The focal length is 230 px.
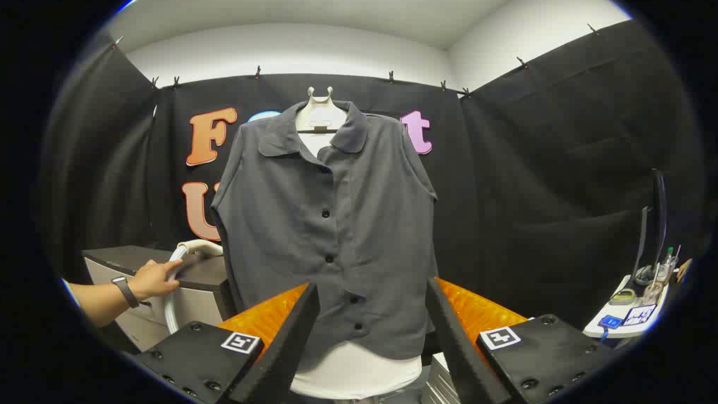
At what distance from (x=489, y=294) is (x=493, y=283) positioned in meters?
0.085

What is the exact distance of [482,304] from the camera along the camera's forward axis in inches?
3.95

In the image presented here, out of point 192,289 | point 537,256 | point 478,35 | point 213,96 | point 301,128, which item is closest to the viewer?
point 192,289

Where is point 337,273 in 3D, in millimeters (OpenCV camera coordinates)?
(-41, 154, 410)

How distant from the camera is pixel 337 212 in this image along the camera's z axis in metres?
0.439

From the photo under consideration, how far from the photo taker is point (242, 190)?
41.8cm

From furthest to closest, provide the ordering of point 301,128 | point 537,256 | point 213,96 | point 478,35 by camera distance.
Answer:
point 478,35 → point 213,96 → point 537,256 → point 301,128

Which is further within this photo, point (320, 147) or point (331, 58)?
point (331, 58)

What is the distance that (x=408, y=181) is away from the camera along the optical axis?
0.470 metres

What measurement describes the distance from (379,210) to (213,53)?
193.2cm

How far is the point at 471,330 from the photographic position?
3.11 inches

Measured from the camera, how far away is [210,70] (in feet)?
3.695

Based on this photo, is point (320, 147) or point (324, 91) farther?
point (324, 91)

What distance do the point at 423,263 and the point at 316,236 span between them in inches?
8.40

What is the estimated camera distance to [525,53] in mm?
1008

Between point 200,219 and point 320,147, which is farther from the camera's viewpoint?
point 200,219

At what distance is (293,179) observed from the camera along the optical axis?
438mm

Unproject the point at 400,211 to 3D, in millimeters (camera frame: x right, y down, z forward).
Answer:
(82, 23, 456)

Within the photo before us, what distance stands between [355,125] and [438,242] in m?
0.861

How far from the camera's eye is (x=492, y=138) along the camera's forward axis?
1099 mm

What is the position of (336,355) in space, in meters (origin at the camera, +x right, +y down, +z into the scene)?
(-0.053, 0.366, 0.375)

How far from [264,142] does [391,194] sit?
0.297 meters

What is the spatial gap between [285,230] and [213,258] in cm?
34.1
